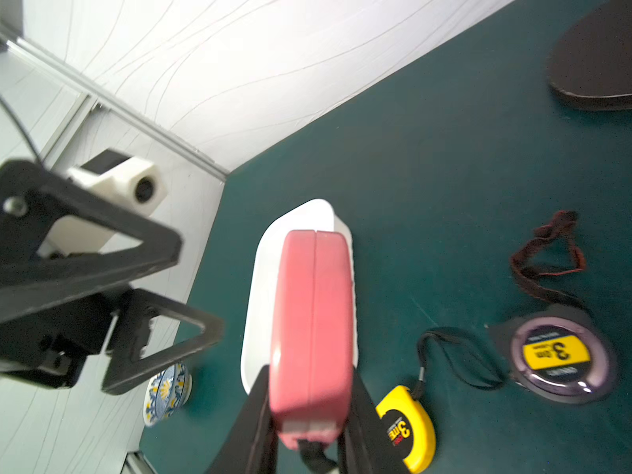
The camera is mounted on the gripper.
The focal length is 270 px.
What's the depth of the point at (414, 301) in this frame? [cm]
31.1 centimeters
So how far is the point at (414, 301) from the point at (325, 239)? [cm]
26.2 centimeters
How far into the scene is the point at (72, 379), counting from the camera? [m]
0.150 meters
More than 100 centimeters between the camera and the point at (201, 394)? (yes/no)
No
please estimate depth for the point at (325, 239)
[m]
0.083 meters
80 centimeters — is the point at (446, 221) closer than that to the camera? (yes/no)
Yes
